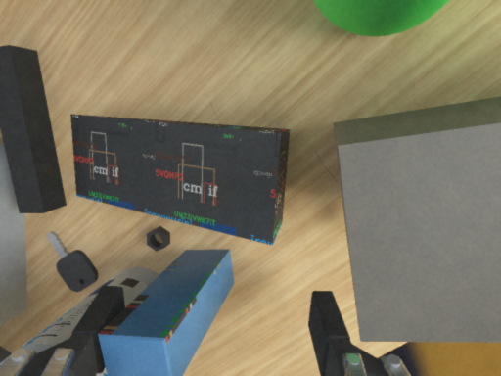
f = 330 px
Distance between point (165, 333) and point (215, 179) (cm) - 7 centimetres
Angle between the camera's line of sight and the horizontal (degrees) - 72 deg
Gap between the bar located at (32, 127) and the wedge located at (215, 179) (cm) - 1 centimetre
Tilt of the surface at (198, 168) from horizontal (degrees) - 14 deg
